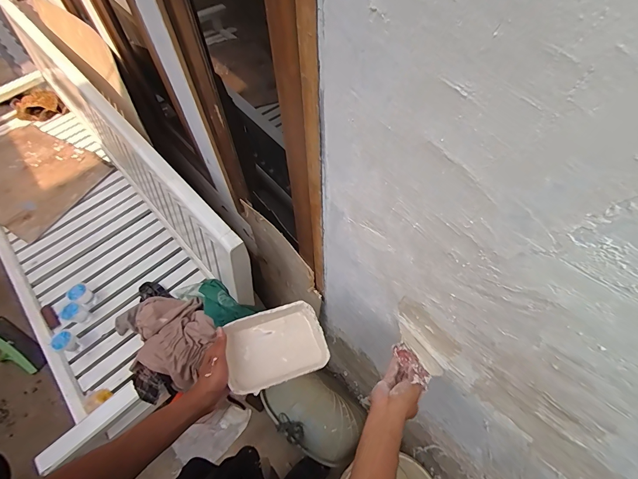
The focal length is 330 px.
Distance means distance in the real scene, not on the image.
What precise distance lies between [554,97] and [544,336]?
0.276 meters

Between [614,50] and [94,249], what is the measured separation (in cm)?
172.1

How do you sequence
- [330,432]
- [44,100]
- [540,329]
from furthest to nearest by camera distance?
1. [44,100]
2. [330,432]
3. [540,329]

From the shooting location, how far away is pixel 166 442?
0.487m

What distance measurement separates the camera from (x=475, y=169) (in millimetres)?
317

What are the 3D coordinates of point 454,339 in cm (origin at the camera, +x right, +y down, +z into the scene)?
(22.8, 16.8, 55.6)

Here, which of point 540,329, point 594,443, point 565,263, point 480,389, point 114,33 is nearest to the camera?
point 565,263

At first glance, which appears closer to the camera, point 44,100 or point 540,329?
point 540,329

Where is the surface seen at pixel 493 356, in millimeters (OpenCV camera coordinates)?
(259, 173, 491)

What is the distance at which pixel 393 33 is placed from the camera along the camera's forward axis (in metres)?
0.294

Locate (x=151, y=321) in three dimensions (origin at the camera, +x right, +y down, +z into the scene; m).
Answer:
(-0.559, 0.274, 1.105)

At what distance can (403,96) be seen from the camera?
1.086 feet

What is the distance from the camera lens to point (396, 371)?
584 millimetres

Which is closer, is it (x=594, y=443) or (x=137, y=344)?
(x=594, y=443)

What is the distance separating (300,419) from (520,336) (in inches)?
35.38

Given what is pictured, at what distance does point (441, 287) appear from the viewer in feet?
1.597

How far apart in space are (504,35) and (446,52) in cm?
4.6

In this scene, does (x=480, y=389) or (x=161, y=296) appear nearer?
(x=480, y=389)

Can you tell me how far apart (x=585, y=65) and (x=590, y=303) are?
214 mm

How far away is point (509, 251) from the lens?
0.344 m

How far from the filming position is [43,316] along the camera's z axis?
4.215ft

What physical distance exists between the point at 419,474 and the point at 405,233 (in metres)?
1.004

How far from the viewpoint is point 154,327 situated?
3.583 feet
